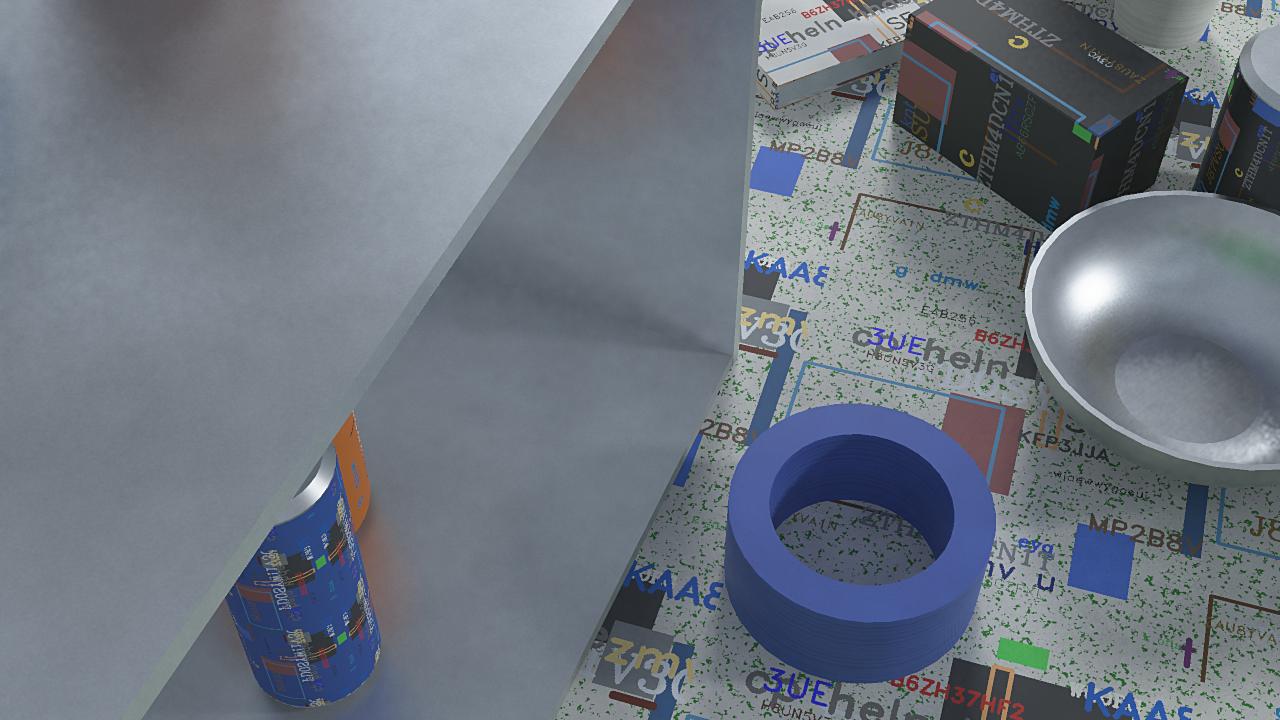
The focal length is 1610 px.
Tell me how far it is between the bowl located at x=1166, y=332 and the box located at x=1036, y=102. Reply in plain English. Measured in 3D, the distance from the bowl located at x=1166, y=332 to the box located at x=1036, y=102 is 12.9 centimeters.
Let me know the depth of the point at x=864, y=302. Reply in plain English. The distance between the lens and the point at x=864, y=302 is 80.2 centimeters.
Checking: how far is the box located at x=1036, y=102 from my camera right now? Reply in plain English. The box located at x=1036, y=102 has a depth from the camera of 79.2 centimeters.
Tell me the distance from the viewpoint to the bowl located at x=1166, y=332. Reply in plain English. Relative to the camera, the bowl located at x=1166, y=332 sits at a depth of 78.2 centimeters.
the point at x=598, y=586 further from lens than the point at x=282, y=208 Yes
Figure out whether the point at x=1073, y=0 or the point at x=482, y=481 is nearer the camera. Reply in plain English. Measured from the camera, the closer of the point at x=482, y=481 and the point at x=1073, y=0 is the point at x=482, y=481.
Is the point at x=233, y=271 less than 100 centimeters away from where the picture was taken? Yes
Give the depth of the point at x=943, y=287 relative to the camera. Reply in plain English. The point at x=943, y=287 has a depth from the camera of 80.8 centimeters.
